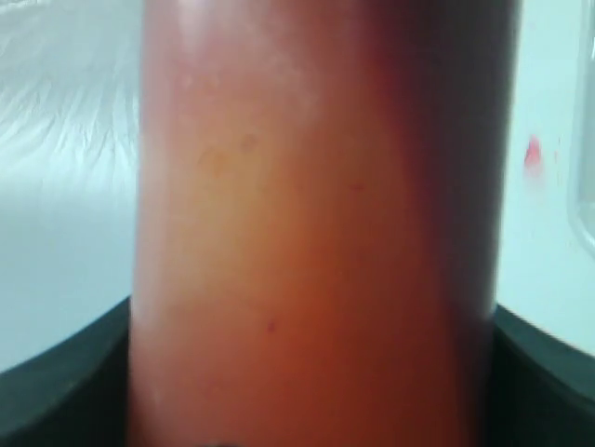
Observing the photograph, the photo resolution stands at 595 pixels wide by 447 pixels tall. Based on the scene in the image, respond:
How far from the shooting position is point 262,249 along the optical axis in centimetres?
6.9

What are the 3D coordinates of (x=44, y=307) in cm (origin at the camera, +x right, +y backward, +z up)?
(-21.4, -39.4, -8.9)

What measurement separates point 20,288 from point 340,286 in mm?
398

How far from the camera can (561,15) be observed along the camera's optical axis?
249 mm

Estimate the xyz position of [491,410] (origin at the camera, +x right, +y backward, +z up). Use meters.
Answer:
(0.038, -0.091, -0.041)

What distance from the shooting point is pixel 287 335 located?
0.231 feet

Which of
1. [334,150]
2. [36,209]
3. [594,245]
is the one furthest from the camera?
[36,209]

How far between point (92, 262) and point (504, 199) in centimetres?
33.4

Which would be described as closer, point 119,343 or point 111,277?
point 119,343

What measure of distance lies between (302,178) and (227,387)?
0.035 metres

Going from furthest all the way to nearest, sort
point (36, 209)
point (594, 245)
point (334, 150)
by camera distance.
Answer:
1. point (36, 209)
2. point (594, 245)
3. point (334, 150)

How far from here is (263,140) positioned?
0.068 meters

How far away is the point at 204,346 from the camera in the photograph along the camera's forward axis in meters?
0.073

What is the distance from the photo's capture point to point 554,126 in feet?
0.845

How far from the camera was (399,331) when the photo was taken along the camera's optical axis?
0.242 feet

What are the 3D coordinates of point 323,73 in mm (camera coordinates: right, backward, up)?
(4, -67, 19)

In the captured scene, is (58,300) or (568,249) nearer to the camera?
(568,249)

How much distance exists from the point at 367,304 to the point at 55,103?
40.2 cm

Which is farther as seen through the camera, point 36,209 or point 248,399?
point 36,209

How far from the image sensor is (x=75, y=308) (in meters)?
0.403

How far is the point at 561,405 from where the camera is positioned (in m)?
0.071

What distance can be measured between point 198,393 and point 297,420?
1.7 cm
